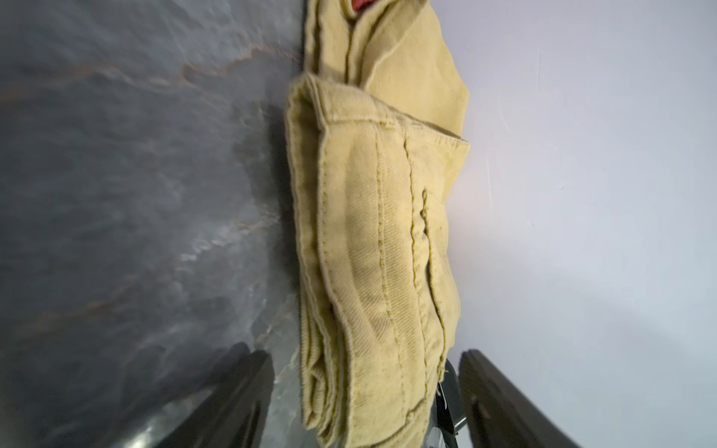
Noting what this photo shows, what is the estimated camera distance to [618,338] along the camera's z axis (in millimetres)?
298

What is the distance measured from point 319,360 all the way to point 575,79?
343mm

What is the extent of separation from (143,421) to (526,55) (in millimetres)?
378

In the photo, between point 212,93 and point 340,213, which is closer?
point 212,93

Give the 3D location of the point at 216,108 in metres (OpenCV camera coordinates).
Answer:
(-0.047, -0.035, 0.082)

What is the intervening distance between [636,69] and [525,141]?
101 mm

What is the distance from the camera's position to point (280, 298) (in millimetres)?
106

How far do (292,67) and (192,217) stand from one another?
3.03 inches

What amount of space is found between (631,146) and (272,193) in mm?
353

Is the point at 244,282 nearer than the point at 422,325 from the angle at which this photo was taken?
Yes

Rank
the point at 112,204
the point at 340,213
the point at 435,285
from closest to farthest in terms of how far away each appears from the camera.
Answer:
1. the point at 112,204
2. the point at 340,213
3. the point at 435,285

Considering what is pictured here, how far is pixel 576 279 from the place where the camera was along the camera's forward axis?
30.4 centimetres

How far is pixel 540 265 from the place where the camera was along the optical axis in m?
0.32

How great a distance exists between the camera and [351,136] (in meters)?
0.10

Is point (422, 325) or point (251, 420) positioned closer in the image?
point (251, 420)

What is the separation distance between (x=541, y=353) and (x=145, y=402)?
1.392 feet

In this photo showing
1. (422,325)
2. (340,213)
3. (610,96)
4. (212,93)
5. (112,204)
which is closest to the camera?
(112,204)

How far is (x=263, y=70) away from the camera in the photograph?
99 mm

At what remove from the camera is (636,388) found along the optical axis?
29.9 centimetres

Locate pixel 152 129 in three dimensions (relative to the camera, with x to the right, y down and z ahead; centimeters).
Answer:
(-5.5, -2.3, 6.7)

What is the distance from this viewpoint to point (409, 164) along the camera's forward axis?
0.496ft

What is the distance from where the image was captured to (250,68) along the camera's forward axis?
0.09 m

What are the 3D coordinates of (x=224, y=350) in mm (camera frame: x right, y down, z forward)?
(-45, 41, 84)
